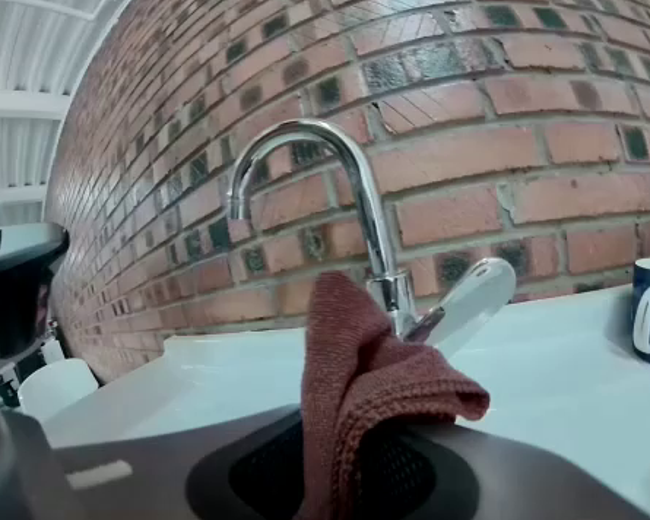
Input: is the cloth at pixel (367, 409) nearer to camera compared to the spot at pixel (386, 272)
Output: Yes
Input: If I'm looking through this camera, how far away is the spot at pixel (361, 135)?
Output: It's roughly 24.8 cm from the lens.
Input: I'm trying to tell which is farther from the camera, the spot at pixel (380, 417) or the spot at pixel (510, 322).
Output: The spot at pixel (510, 322) is deeper.
